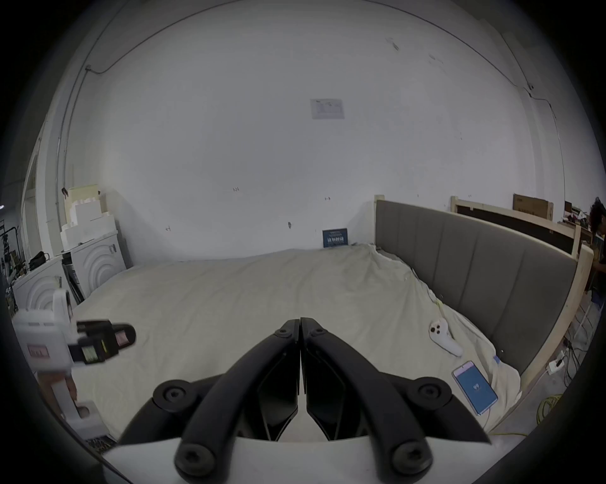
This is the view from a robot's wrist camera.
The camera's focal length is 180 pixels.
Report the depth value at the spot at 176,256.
122.9 cm, roughly.
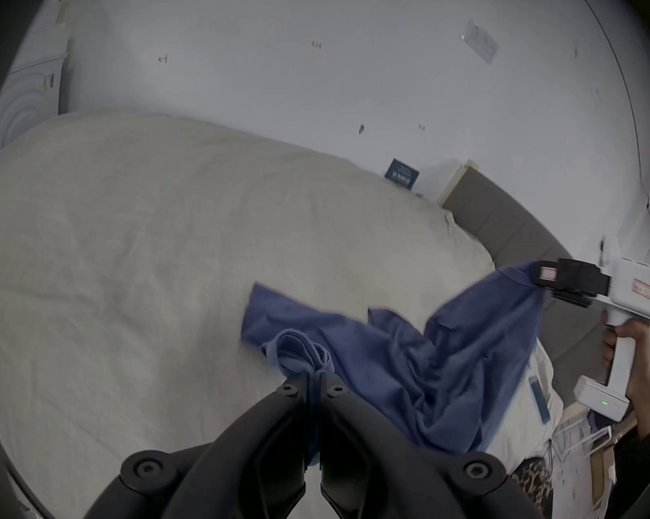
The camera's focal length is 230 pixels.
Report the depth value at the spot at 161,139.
50.1 cm, roughly.
